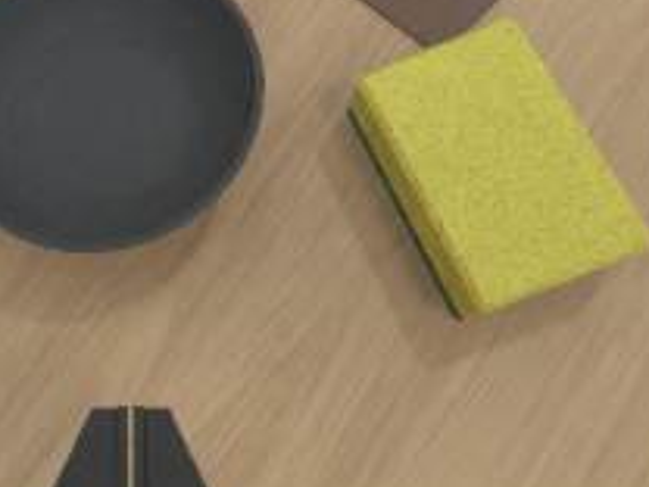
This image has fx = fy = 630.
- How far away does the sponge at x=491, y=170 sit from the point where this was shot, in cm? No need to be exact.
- It's roughly 23 cm from the lens.
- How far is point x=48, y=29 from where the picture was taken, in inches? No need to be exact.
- Maybe 9 in.
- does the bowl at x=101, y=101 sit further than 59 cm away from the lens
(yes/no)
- no
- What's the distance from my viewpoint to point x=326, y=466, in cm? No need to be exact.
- That's 23 cm.
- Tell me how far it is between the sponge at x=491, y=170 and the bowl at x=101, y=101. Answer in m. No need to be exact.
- Looks like 0.14 m.
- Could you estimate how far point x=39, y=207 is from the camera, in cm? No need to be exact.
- It's about 22 cm away.
